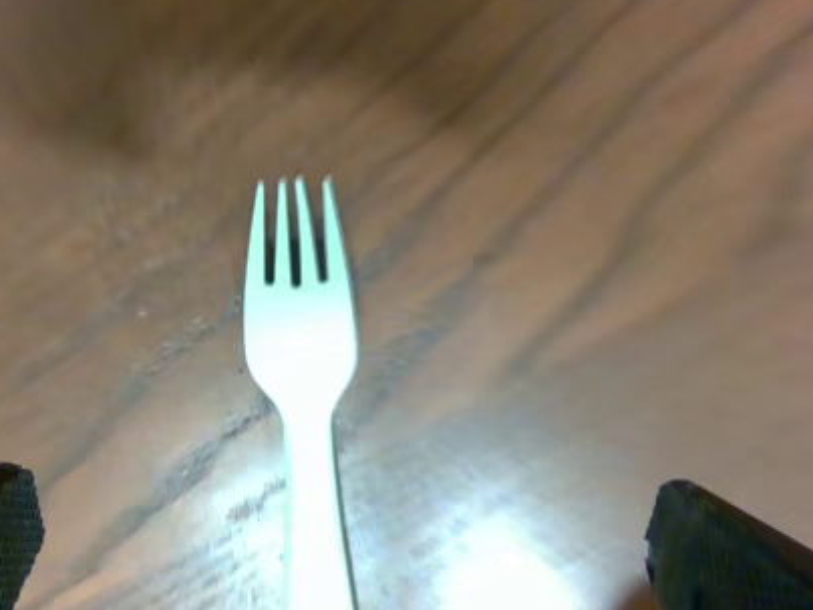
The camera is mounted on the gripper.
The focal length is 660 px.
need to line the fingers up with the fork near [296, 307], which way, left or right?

left

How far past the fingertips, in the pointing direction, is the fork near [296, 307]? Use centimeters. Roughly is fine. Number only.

7

